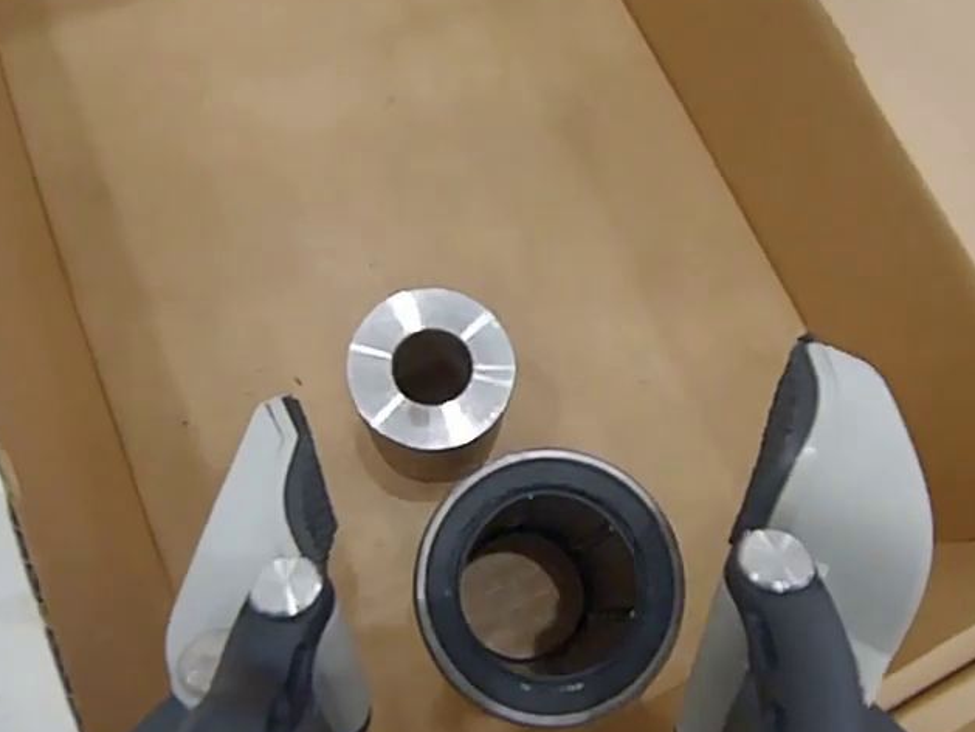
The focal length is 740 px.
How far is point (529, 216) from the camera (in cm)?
23.3
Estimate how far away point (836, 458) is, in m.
0.10
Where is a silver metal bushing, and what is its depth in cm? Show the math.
Pixel: (482, 351)
Edges: (363, 319), (498, 426)
Size in the image = √((498 - 363)² + (426 - 319)²) = 172 px
Real size ≈ 3.8 cm
Distance = focal length × real size / size in the image = 740 × 3.8 / 172 = 16.3 cm
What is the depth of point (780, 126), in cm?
21.3
